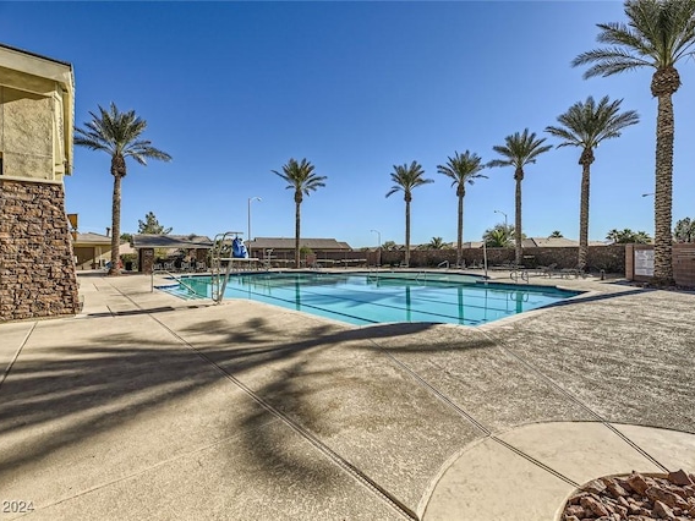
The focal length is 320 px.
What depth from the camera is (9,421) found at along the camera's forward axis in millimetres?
2842

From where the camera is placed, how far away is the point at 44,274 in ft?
23.8

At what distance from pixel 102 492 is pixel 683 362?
639 cm

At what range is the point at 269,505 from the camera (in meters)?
1.83

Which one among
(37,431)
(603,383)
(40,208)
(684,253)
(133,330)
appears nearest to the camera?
(37,431)

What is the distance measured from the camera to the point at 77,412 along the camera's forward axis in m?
2.99

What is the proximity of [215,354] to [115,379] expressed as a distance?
1233mm

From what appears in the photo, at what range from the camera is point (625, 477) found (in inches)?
80.1

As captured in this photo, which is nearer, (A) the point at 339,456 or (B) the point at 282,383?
(A) the point at 339,456

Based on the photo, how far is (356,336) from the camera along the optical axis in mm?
5338

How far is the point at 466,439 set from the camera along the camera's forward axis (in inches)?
99.6

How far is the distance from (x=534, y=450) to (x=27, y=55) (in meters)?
10.9

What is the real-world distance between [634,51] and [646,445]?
718 inches

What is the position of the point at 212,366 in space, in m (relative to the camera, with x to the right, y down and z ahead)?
(-1.75, 1.38, 4.21)

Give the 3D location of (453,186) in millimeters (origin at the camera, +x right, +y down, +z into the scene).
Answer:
(10239, -7110, 30218)

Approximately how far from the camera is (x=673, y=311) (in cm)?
734

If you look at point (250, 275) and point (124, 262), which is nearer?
point (250, 275)

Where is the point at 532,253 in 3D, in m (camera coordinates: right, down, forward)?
(15.87, -0.59, 26.64)

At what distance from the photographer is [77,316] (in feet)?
24.6

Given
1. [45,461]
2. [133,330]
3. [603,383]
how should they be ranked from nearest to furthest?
[45,461] < [603,383] < [133,330]

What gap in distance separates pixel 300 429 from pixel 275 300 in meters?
11.6

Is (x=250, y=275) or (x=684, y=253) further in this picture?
(x=250, y=275)

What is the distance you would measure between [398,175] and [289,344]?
98.4 ft
